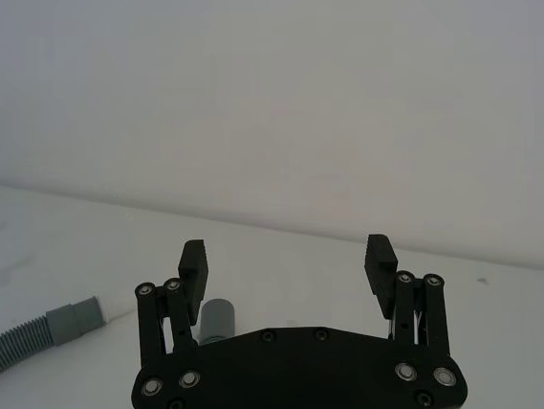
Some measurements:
Range to the spot at (265, 262)? Tell me briefly. Answer: Around 371 millimetres.
what depth is the spot at (338, 185) at
Tell me briefly. Answer: 426 millimetres or so.
At what distance from the camera does the spot at (543, 49) appear? Answer in a sentence. Answer: It's roughly 323 millimetres from the lens.
What's the depth of the spot at (282, 242) in this frame? Tell me briefly. Answer: About 402 millimetres.
What distance separates the spot at (254, 129) from the camera? Tell me briefly. Answer: Roughly 420 millimetres from the viewpoint.
From this vantage point, how far off is the spot at (516, 118)? Answer in a sentence. Answer: I'd estimate 350 millimetres.
